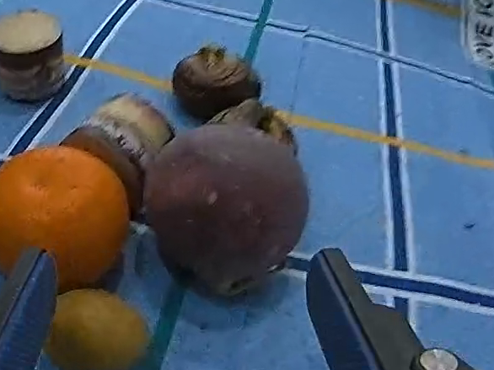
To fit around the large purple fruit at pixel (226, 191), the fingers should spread five centimetres.
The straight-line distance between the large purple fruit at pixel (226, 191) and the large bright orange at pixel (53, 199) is five centimetres.
